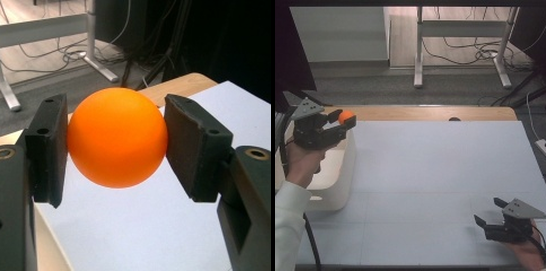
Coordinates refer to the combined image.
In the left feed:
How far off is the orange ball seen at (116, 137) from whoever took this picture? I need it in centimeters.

Depth: 9.9 cm.

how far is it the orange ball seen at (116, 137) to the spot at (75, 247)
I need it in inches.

They're about 10.4 in apart.

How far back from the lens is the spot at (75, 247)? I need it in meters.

It's roughly 0.308 m from the lens.

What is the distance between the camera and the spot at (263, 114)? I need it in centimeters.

About 60.9 cm.

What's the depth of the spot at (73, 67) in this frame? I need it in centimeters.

Estimated at 206.3 cm.

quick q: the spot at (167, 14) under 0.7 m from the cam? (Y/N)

N

